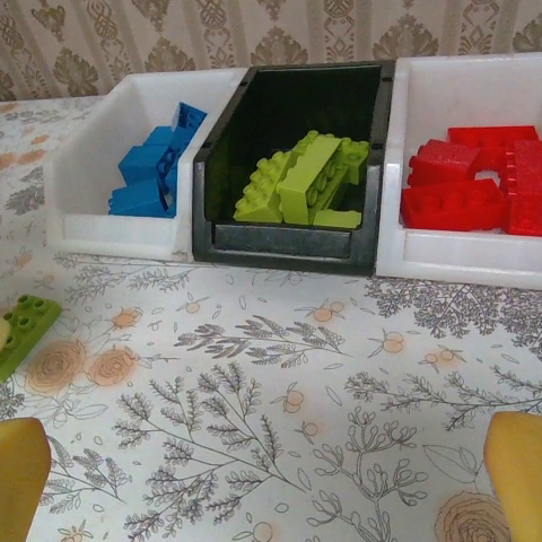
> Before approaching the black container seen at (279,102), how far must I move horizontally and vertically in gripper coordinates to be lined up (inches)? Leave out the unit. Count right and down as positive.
(0.7, -1.7)
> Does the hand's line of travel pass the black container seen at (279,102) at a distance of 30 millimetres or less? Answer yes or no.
No
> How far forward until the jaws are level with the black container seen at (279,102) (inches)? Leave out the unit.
13.3
